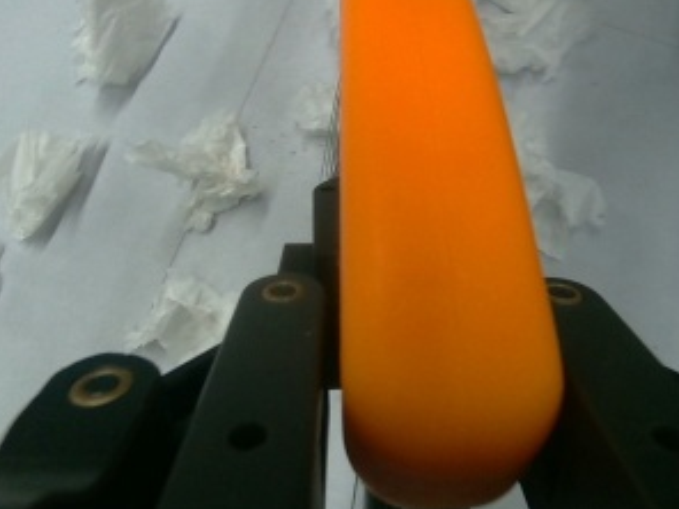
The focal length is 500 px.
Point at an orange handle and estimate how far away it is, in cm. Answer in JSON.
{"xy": [450, 351], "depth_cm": 6.6}
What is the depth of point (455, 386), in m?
0.064
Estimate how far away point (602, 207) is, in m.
0.188
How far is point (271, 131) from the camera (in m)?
0.200
